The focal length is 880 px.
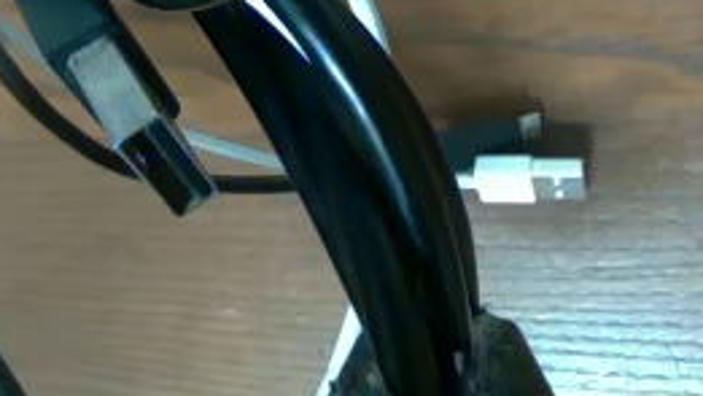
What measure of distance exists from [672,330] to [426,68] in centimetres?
8.8

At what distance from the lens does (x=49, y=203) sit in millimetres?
293

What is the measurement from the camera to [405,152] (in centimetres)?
8.4

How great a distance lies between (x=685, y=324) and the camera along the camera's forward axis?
202 millimetres

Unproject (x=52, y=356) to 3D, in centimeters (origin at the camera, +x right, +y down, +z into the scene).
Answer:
(-9.6, 5.1, 29.8)

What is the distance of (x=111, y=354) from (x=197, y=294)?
0.040 metres

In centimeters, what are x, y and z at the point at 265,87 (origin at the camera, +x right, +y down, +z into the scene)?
(-0.8, -1.1, 8.5)

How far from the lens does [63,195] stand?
290 millimetres

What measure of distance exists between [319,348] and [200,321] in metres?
0.040

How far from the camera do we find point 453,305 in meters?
0.085

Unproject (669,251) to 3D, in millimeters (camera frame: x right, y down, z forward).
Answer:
(75, 13, 202)

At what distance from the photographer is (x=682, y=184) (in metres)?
0.199

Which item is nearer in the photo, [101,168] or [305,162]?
[305,162]

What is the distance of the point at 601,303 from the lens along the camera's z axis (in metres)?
0.211

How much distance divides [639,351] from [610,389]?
0.012 m

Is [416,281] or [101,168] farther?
[101,168]

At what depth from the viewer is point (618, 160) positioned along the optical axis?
0.205 metres

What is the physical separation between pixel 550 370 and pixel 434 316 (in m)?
0.144

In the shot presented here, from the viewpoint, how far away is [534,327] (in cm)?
21.9

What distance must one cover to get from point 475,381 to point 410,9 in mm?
162
